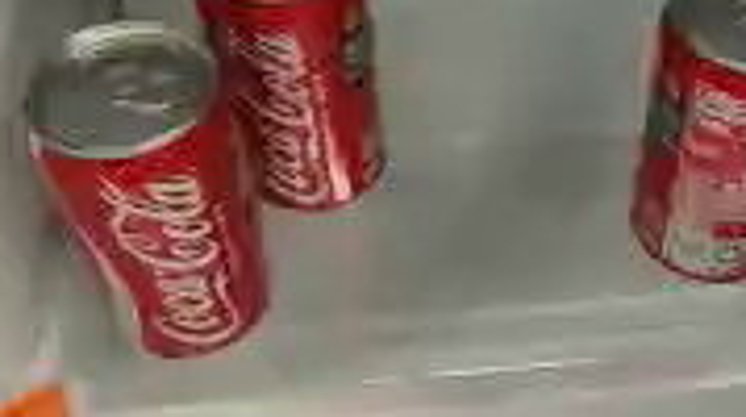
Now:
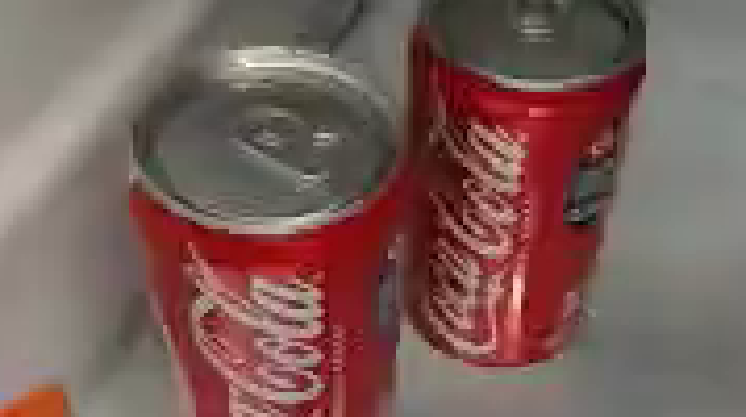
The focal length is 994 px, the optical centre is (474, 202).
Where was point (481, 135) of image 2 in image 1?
[265, 42]
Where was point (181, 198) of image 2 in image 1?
[79, 146]
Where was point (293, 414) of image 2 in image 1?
[205, 274]
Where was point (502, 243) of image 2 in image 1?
[306, 114]
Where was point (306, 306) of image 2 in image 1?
[190, 193]
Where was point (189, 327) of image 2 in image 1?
[112, 235]
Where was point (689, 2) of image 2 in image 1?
out of view
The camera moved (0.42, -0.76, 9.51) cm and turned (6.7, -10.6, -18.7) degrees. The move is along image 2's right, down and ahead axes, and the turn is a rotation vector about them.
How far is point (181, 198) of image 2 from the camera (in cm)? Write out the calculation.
In image 1: (79, 146)
Lens distortion: small
Without the rotation = (79, 146) rotated by (-6.7, 10.6, 18.7) degrees = (296, 173)
Parallax in x = 296 - 181 = 115 px
Pixels from centre = 296 - 474 = -178 px
Depth = (focal length × move right - pixels from centre × move ahead) / parallax = (994 × 0.42 - (-178) × 9.51) / 115 = (417.48 - (-1692.78)) / 115 = 2110.26 / 115 = 18.4 cm
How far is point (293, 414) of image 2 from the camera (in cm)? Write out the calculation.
In image 1: (205, 274)
Lens distortion: small
Without the rotation = (205, 274) rotated by (-6.7, 10.6, 18.7) degrees = (363, 327)
Parallax in y = 327 - 414 = -87 px
Pixels from centre = 327 - 202 = 125 px
Depth = (focal length × move down - pixels from centre × move ahead) / parallax = (994 × (-0.76) - 125 × 9.51) / (-87) = (-755.44 - 1188.75) / (-87) = -1944.19 / (-87) = 22.3 cm
